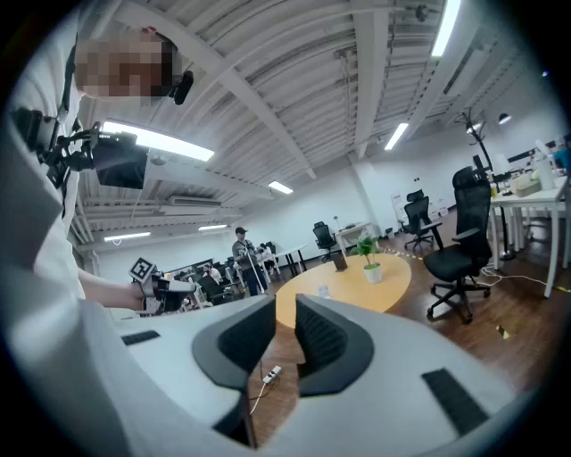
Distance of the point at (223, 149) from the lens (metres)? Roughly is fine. around 2.1 m
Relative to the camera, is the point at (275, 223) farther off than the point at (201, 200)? yes
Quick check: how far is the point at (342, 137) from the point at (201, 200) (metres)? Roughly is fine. around 4.0 m
